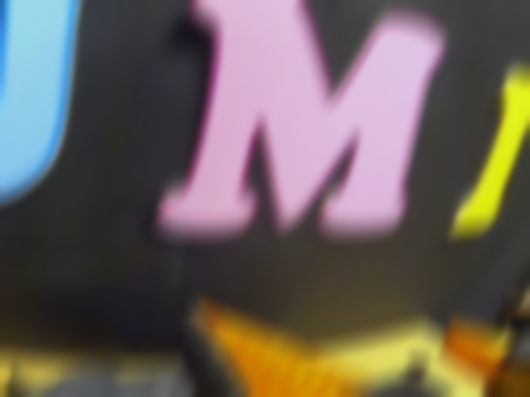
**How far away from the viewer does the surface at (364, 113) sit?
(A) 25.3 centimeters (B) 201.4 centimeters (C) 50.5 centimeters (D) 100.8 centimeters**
(C) 50.5 centimeters

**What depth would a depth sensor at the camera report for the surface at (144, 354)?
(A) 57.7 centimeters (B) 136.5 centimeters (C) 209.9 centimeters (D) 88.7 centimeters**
(A) 57.7 centimeters

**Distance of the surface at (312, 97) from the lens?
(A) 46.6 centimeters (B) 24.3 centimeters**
(A) 46.6 centimeters

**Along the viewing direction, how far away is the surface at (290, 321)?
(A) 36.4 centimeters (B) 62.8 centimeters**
(B) 62.8 centimeters

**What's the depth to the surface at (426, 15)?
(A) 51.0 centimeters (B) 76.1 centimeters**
(A) 51.0 centimeters

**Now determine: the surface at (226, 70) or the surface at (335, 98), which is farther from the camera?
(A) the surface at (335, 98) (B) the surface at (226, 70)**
(A) the surface at (335, 98)

